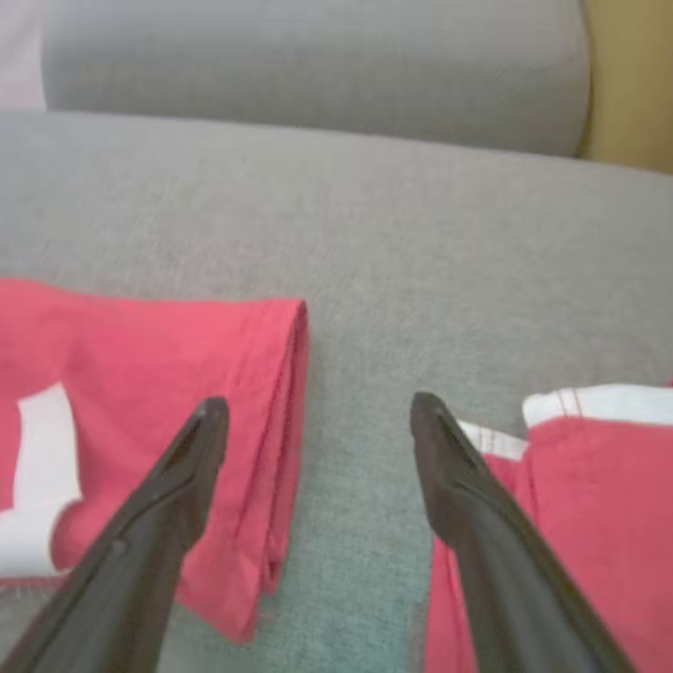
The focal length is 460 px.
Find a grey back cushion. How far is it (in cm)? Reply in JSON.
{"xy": [314, 55], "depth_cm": 40.8}
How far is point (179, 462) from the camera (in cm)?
8.7
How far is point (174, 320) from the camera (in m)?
0.169
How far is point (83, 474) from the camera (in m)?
0.138
